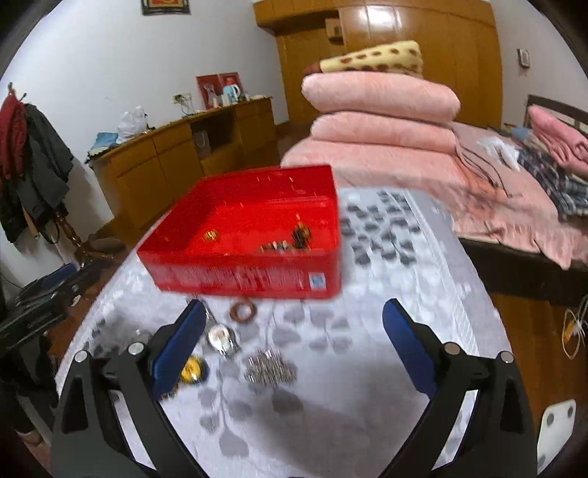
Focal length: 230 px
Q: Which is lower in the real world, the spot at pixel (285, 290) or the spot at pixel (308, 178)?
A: spot at pixel (285, 290)
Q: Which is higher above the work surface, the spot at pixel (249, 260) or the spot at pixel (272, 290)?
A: spot at pixel (249, 260)
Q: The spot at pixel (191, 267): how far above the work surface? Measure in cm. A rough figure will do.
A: 5
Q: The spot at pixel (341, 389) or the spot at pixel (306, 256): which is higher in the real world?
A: spot at pixel (306, 256)
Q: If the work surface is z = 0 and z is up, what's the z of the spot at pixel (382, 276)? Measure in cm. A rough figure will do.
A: 0
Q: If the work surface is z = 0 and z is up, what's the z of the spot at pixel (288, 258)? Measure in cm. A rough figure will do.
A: 6
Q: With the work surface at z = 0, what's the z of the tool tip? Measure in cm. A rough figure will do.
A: 9
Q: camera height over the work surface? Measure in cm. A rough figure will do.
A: 20
